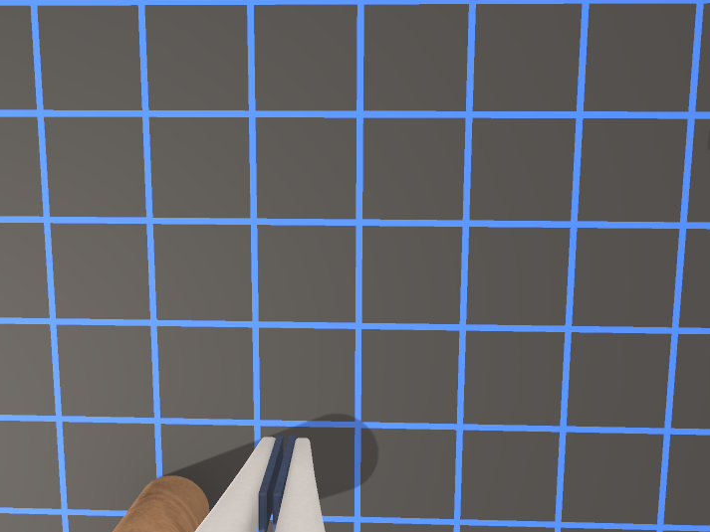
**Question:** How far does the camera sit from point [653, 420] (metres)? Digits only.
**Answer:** 0.252

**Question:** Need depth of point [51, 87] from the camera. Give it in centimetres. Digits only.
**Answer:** 24.3

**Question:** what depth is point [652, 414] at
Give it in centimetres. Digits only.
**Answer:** 25.1

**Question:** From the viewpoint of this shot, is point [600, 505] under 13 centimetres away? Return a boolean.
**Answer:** false

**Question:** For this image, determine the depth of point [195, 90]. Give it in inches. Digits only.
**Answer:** 9.5

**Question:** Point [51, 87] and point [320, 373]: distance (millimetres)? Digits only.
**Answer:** 141

